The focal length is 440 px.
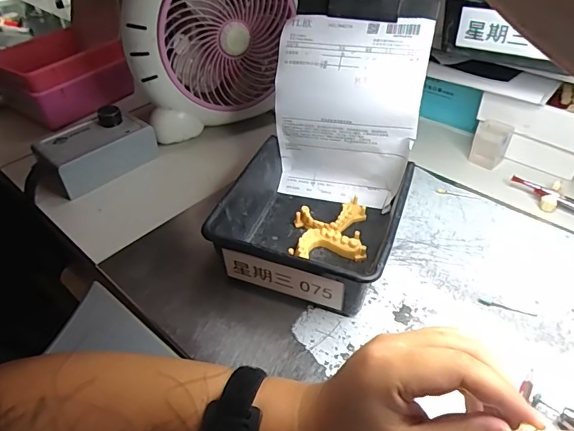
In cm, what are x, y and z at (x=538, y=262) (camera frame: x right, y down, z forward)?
(25.0, 4.7, 44.6)

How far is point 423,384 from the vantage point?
0.761 feet

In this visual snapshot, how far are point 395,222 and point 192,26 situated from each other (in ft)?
1.228

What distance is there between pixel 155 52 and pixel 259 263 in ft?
1.045

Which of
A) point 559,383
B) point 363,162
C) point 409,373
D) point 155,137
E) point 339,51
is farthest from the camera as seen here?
point 155,137

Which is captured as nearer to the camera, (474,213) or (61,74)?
(474,213)

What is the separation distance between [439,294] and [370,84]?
0.699ft

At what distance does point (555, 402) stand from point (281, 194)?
0.330 metres

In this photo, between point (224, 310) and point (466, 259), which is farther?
point (466, 259)

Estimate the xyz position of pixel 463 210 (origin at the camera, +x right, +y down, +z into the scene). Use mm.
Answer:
(202, -6, 512)

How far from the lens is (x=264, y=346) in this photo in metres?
0.379

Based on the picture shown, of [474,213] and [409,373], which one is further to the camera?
[474,213]

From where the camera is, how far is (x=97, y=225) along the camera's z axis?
1.730 ft

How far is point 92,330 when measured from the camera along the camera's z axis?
0.441 meters

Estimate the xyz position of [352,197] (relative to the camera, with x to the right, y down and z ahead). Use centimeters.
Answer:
(7.5, -2.1, 51.6)

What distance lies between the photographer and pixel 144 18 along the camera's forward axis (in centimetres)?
52.6

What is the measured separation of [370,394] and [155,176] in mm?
434

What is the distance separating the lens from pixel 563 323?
1.285ft

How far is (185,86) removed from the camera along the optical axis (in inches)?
22.95

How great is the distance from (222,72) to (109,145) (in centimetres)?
18.2

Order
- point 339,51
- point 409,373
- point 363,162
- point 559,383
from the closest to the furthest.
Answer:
point 409,373
point 559,383
point 339,51
point 363,162

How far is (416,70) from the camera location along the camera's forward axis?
42.5cm

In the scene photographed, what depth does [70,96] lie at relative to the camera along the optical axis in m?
0.645
